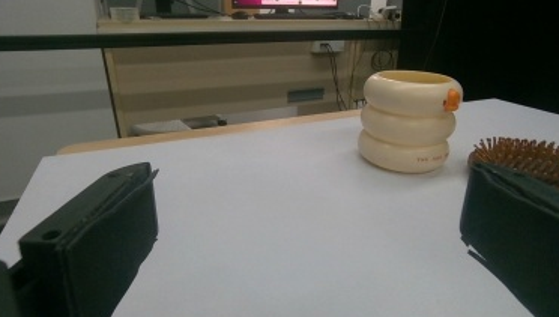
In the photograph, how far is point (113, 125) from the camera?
1.35 metres

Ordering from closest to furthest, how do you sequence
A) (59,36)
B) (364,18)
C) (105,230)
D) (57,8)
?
(105,230) → (59,36) → (57,8) → (364,18)

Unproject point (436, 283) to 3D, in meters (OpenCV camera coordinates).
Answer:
(0.104, 0.083, 0.218)

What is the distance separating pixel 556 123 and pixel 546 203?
0.61 meters

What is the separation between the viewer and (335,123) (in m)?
0.53

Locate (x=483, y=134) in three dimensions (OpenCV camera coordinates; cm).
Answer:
(30.2, -3.6, 48.7)

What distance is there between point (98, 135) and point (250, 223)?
1.30 meters

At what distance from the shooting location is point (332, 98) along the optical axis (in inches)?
70.14

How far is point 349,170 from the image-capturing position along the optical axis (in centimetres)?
37.2

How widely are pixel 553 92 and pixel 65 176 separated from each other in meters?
1.58

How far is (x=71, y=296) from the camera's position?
2.28 inches

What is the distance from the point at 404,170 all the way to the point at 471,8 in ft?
4.67

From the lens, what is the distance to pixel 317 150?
0.42 metres

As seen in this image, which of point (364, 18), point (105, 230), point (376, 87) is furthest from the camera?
point (364, 18)

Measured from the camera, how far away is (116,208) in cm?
7.0

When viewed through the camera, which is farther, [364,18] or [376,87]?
[364,18]

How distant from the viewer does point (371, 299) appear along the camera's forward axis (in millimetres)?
204

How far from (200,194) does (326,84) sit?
1.51 meters

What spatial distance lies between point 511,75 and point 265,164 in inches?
57.16

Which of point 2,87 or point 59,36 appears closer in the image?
point 59,36

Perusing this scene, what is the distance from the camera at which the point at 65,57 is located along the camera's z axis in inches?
46.55

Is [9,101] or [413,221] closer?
[413,221]

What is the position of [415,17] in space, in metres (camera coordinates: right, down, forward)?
(0.594, -0.618, 1.423)
